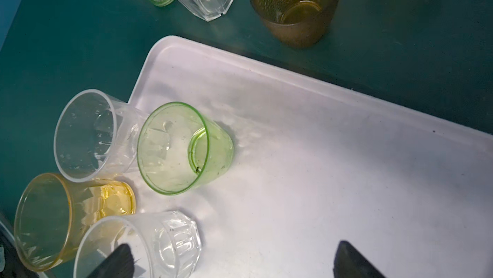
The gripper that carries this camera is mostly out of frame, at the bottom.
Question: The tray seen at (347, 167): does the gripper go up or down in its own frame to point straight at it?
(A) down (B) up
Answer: (A) down

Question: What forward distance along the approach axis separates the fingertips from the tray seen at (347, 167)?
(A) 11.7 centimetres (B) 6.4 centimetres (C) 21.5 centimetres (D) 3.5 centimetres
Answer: (A) 11.7 centimetres

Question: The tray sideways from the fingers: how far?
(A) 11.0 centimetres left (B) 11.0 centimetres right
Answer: (B) 11.0 centimetres right

